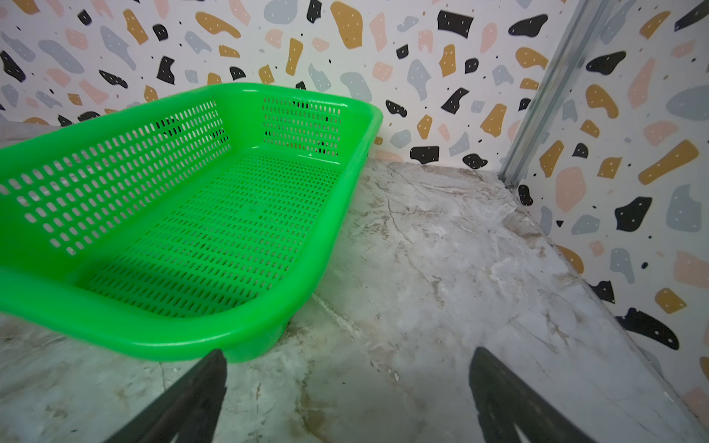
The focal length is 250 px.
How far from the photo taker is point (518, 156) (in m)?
0.455

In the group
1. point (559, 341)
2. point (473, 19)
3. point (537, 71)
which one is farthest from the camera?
point (537, 71)

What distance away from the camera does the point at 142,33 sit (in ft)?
1.286

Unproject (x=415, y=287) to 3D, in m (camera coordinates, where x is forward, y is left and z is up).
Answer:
(0.245, -0.066, -0.062)

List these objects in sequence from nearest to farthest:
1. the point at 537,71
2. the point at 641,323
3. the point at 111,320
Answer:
the point at 111,320 < the point at 641,323 < the point at 537,71

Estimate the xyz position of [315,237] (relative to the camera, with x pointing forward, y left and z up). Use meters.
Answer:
(0.161, 0.021, -0.010)

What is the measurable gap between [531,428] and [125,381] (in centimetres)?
23.1

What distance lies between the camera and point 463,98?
1.396ft

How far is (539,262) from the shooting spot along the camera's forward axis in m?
0.285

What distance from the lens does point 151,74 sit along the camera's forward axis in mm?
425

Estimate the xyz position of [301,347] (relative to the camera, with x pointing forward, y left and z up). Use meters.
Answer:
(0.192, 0.037, -0.092)

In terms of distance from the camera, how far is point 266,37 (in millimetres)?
390

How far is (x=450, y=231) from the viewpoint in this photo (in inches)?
12.44

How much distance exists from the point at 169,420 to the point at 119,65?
1.874 ft

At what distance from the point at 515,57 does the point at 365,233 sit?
36.4 cm

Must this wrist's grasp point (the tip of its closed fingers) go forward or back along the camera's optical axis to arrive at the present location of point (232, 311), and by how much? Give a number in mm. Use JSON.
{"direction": "forward", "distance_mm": 25}

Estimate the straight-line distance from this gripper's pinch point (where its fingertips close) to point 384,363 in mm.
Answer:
110

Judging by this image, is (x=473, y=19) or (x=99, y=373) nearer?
(x=99, y=373)

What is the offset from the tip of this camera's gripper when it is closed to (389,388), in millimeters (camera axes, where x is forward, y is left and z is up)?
(81, -28, -61)

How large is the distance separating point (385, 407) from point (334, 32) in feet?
1.465

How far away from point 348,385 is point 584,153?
434 mm

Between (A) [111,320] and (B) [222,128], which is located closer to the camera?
(A) [111,320]

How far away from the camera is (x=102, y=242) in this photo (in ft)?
0.805

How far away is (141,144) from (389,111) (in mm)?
361

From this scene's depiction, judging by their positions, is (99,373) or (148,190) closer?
(99,373)

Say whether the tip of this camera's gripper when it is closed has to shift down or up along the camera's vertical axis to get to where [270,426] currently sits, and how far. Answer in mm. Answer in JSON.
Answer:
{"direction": "down", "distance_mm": 71}

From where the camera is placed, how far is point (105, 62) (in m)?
0.415
